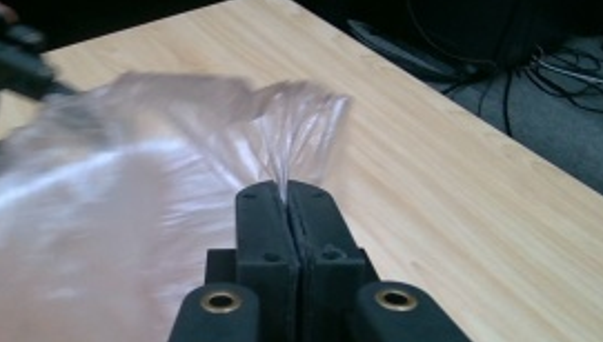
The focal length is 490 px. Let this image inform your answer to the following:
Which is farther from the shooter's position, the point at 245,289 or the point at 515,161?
the point at 515,161

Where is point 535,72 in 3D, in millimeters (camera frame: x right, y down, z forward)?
(804, -344, 1810)

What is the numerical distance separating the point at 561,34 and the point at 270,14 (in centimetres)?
155.4

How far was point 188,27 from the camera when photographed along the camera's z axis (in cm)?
57.4

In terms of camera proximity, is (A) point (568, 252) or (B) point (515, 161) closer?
(A) point (568, 252)

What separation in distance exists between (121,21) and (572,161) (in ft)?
4.294

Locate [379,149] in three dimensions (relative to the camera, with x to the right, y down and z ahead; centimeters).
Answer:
(6.7, -1.9, 44.4)

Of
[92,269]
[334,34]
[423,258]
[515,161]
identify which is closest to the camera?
[92,269]

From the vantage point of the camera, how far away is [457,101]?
164.6cm

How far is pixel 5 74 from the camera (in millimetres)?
210

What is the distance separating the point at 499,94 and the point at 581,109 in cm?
25.0

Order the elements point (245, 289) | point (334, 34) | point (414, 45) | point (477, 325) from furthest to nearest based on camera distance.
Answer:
point (414, 45) > point (334, 34) > point (477, 325) > point (245, 289)

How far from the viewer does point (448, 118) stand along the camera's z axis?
0.486 m

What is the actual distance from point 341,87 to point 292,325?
0.446 metres

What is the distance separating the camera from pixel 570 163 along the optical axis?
58.26 inches

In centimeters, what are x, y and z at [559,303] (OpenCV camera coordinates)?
(17.2, 9.0, 34.7)

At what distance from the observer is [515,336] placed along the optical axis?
1.068 feet

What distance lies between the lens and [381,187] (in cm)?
40.9

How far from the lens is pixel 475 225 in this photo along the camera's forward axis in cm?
39.1

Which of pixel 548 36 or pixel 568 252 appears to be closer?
pixel 568 252

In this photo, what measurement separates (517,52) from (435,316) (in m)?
1.789

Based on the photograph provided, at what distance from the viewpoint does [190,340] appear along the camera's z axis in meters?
0.060

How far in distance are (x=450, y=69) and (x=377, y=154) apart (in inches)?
53.02
